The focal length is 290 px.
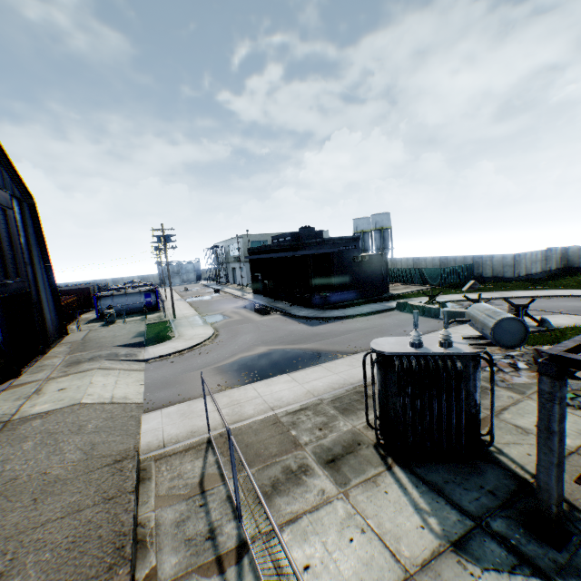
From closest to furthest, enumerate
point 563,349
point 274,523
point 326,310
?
point 274,523
point 563,349
point 326,310

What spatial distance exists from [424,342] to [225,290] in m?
47.7

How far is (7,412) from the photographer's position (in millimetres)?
11578

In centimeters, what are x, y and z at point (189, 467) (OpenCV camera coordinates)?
(-289, 506, 828)

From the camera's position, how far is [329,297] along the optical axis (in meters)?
30.7

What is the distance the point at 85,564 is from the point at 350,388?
30.6 ft

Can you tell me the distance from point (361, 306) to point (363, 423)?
65.0ft

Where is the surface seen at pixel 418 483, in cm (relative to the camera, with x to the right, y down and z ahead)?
(310, 469, 707)

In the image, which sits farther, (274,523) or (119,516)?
(119,516)

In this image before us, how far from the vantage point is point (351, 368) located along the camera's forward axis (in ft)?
46.5

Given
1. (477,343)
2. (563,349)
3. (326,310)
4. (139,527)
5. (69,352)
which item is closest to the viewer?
(563,349)

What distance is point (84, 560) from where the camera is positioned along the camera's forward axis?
538 centimetres

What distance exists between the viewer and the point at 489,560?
525 cm

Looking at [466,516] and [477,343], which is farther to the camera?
[477,343]

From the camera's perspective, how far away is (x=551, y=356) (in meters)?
5.16

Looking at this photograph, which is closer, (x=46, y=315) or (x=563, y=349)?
(x=563, y=349)

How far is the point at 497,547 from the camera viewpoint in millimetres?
5449

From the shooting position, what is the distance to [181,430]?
1015 cm

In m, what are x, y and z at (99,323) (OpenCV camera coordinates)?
(-20.94, 3.63, 31.83)

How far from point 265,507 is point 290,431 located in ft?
18.2

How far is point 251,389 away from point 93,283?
148ft

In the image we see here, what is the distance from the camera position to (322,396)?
38.3ft

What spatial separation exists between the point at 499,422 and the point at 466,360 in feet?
11.5
